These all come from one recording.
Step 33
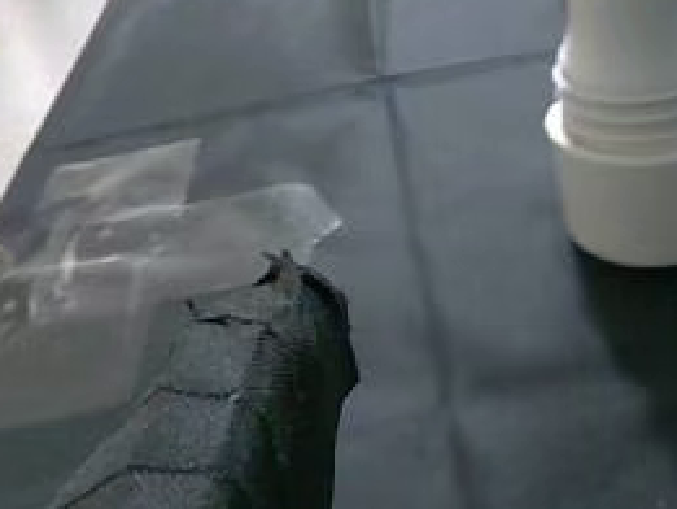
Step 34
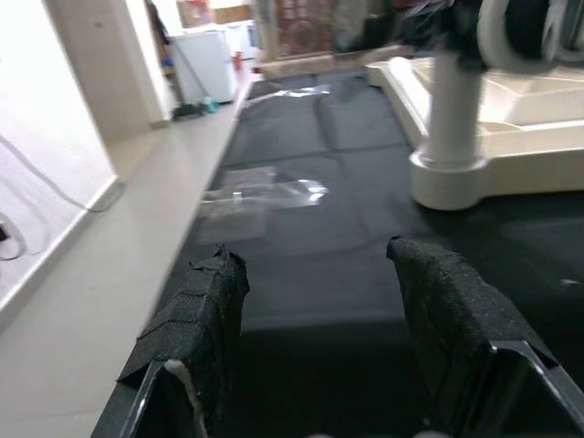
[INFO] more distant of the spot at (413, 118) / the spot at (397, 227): the spot at (413, 118)
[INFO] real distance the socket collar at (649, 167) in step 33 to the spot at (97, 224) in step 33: 19.3 cm
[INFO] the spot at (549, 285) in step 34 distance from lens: 21.2 cm
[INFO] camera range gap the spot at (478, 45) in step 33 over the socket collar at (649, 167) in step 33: 17.4 cm
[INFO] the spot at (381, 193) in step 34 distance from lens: 33.1 cm
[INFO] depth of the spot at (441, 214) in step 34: 29.1 cm
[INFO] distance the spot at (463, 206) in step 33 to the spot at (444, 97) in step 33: 8.2 cm
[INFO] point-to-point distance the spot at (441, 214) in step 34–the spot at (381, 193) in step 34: 5.8 cm
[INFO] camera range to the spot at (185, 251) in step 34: 29.4 cm
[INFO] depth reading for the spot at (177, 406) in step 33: 7.8 cm
